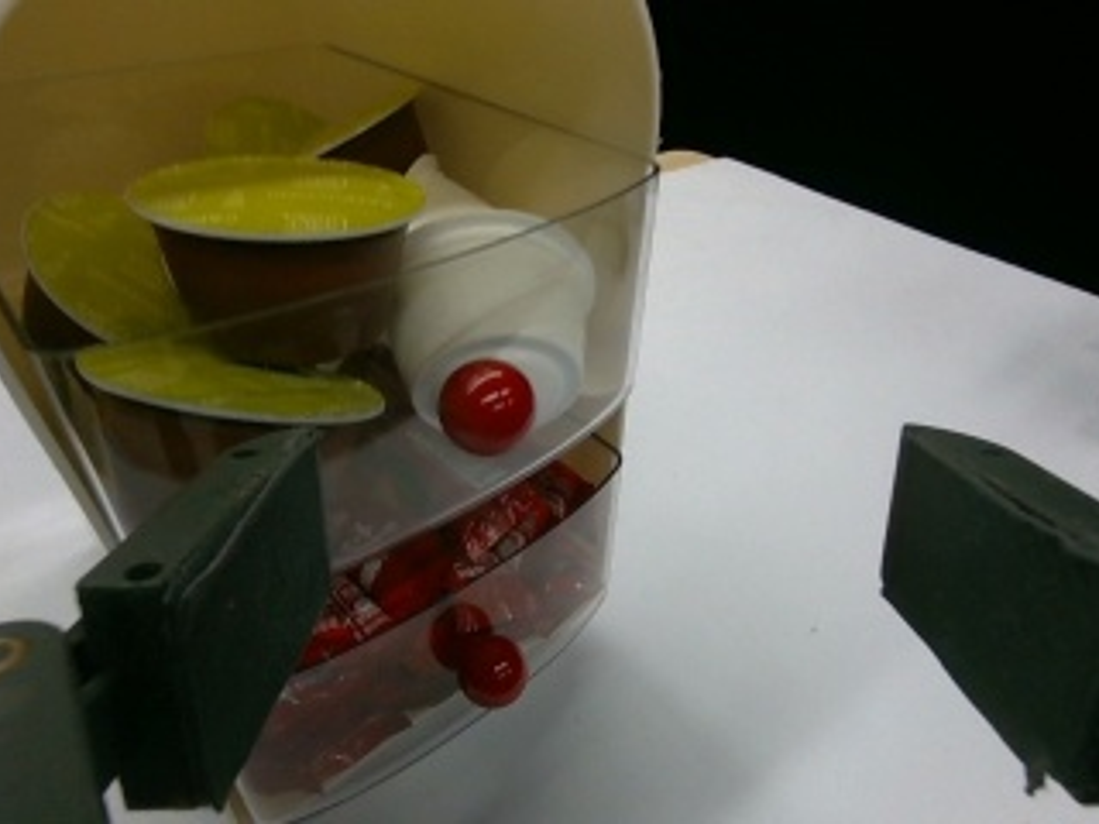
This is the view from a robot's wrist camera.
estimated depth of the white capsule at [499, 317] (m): 0.15
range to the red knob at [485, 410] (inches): 5
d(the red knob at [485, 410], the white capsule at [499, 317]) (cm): 3
